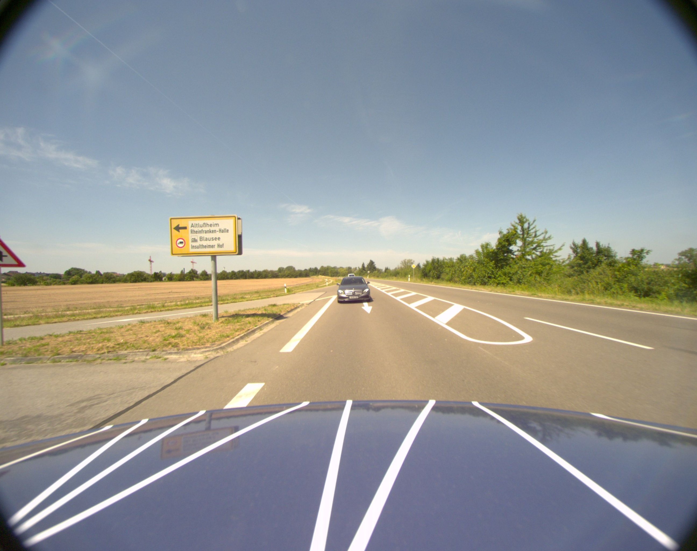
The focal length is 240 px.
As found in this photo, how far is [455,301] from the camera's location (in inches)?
516

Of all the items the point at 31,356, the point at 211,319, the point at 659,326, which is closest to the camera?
the point at 31,356

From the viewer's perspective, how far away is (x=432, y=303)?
41.0 ft

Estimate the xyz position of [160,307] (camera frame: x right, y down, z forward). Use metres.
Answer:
(-13.65, 2.10, 17.66)

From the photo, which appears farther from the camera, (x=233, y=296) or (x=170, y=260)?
(x=233, y=296)

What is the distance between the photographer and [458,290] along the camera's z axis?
19532 mm

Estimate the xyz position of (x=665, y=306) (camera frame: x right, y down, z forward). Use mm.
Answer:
(12389, 1122, 9608)

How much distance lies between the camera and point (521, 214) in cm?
2321

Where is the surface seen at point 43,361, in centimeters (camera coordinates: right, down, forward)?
(-660, 180, 528)

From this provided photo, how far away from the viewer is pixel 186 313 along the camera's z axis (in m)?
13.6

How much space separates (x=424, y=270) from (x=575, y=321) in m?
36.9

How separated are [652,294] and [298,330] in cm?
1689

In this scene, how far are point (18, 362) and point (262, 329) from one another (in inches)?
200

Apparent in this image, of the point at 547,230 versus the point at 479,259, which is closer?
the point at 547,230

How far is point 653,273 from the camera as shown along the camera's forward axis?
11.7 meters

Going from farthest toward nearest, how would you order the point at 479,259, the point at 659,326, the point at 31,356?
the point at 479,259, the point at 659,326, the point at 31,356

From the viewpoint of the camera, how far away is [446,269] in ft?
123

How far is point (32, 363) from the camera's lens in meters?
5.22

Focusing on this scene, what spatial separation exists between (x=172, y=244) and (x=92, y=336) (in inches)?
141

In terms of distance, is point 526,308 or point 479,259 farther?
point 479,259

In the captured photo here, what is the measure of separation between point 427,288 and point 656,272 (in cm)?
1370

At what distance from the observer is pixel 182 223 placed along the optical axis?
7.83 m

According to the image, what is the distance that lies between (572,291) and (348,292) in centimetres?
1349
